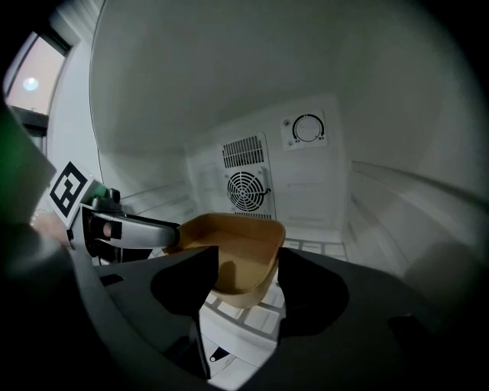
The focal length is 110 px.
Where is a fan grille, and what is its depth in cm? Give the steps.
Location: (247, 190)
Endpoints: (230, 176), (260, 206)
Apparent span = √((260 - 230)² + (206 - 176)²) = 42 px
True span ≈ 8.0 cm
Distance = focal length × true span / apparent span = 110 × 8.0 / 42 = 21.0 cm
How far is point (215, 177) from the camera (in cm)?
26.2
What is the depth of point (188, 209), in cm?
29.7
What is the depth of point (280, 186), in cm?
19.2
